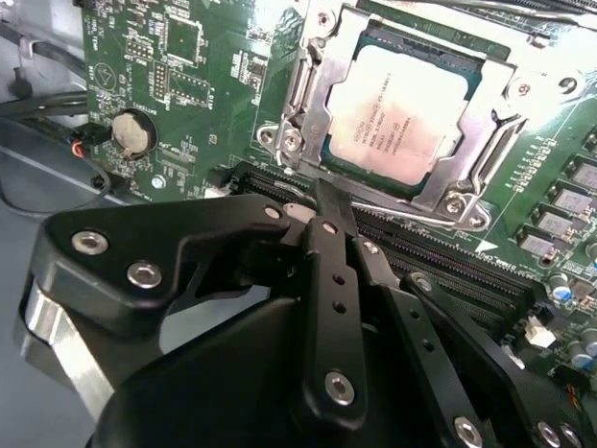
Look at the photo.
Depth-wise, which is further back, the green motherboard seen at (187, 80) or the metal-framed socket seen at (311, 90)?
green motherboard

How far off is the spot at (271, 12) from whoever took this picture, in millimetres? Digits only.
140

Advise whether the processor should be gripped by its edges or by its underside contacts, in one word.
Edges

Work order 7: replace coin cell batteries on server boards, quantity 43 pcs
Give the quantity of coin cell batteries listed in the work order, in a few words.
43 pcs

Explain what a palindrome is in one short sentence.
A palindrome is a word or phrase that reads the same forwards and backwards.

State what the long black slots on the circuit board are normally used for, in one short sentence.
They hold memory modules for the computer.

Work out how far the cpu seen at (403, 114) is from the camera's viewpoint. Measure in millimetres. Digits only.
136

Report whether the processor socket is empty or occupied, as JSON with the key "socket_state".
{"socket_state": "occupied"}

